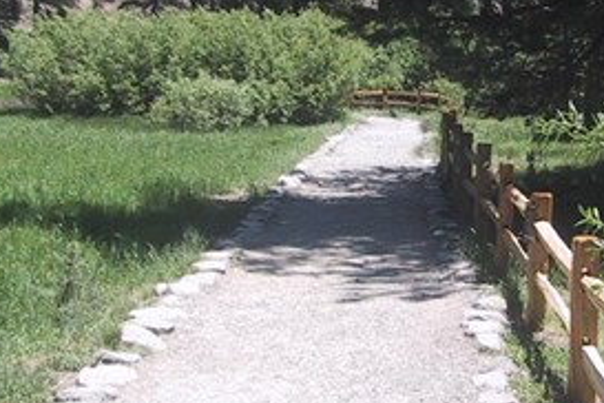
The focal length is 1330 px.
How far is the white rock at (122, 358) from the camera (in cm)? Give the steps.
Opposite edges: (97, 356), (141, 359)
Real size: about 29.8 cm
Apparent size = sqrt((141 - 97)^2 + (359 - 356)^2) = 44 px
Depth = focal length * real size / apparent size = 1330 * 29.8 / 44 = 900.8 cm
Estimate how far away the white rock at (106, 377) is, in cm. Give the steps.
Opposite edges: (76, 377), (136, 375)
Real size: about 38.9 cm
Apparent size = sqrt((136 - 76)^2 + (377 - 375)^2) = 60 px
Depth = focal length * real size / apparent size = 1330 * 38.9 / 60 = 862.3 cm
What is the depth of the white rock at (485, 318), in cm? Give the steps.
Opposite edges: (464, 317), (506, 317)
Real size: about 34.3 cm
Apparent size = 506 - 464 = 42 px
Depth = focal length * real size / apparent size = 1330 * 34.3 / 42 = 1086.2 cm
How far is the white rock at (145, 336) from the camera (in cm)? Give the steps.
Opposite edges: (121, 326), (164, 347)
Real size: about 34.3 cm
Apparent size = sqrt((164 - 121)^2 + (347 - 326)^2) = 48 px
Depth = focal length * real size / apparent size = 1330 * 34.3 / 48 = 950.4 cm
